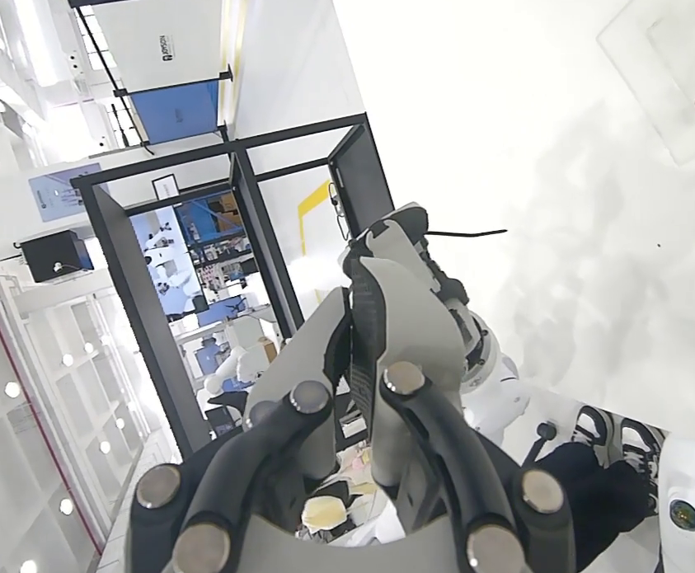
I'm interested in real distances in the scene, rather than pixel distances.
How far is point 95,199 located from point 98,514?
15.865 ft

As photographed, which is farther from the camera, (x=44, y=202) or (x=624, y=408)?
(x=44, y=202)

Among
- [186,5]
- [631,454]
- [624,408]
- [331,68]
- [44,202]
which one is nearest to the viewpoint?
[624,408]

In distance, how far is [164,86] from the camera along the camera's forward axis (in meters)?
3.993

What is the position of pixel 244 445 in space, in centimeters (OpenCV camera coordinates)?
(-2.0, 3.1, 7.9)

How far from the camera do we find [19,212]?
305.2 centimetres

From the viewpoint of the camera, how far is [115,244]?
777 millimetres

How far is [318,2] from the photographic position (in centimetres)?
193.1

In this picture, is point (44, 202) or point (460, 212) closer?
point (460, 212)

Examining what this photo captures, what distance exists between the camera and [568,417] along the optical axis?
1.177m

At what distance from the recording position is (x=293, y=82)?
2.674 meters

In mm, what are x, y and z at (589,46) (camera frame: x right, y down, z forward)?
(176, -173, 262)

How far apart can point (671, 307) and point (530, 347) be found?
183 mm

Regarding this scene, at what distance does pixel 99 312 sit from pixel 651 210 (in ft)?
19.946

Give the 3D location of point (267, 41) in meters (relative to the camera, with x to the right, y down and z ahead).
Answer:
(-0.635, -1.857, 2.903)

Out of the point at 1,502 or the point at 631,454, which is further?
the point at 1,502

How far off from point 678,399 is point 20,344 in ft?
16.506

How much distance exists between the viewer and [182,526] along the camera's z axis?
2.62 inches

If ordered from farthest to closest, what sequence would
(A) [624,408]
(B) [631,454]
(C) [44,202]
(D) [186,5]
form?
1. (C) [44,202]
2. (D) [186,5]
3. (B) [631,454]
4. (A) [624,408]

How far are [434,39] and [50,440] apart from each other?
5.127 meters

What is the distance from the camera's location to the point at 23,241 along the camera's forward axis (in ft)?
10.457

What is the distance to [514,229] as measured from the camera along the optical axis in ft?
1.329

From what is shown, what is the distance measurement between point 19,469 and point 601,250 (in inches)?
191.74
